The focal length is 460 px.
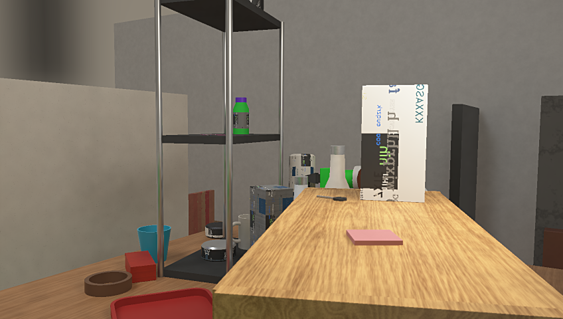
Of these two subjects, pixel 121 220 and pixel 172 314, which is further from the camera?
pixel 121 220

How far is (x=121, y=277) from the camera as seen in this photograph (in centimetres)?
98.9

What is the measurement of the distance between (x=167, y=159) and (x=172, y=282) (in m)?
0.707

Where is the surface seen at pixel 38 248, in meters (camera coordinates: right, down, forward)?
(-0.656, 0.239, 1.233)

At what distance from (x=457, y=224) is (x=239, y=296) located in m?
0.320

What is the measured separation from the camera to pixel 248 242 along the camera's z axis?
119.7 centimetres

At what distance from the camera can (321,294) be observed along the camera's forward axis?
30.0 centimetres

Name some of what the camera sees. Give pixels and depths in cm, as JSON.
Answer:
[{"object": "cup", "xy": [151, 240], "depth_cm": 111.7}, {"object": "box", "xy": [394, 143], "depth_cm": 67.2}, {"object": "tile", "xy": [374, 237], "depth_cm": 43.9}]

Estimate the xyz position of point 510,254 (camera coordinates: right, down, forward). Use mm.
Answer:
(200, 83, 399)

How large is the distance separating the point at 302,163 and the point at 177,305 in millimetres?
558

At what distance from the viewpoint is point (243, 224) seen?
119.8 centimetres

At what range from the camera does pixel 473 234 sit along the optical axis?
472 millimetres

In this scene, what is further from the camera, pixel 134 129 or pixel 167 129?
pixel 167 129

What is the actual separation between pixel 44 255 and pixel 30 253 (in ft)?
0.140

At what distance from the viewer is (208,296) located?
88.3 centimetres

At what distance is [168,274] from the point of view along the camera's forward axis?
40.47 inches

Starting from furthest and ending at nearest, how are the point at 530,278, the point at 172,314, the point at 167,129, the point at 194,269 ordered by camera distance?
the point at 167,129 → the point at 194,269 → the point at 172,314 → the point at 530,278

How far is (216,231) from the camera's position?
1377 mm
